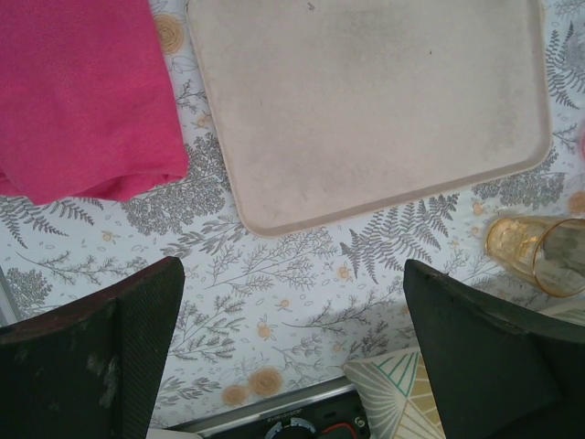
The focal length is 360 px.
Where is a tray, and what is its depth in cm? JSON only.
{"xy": [384, 110], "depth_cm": 39.9}
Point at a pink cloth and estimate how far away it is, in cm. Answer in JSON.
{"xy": [82, 91], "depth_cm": 31.4}
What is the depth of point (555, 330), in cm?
7.4
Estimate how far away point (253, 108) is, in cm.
38.0
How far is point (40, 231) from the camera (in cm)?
37.4
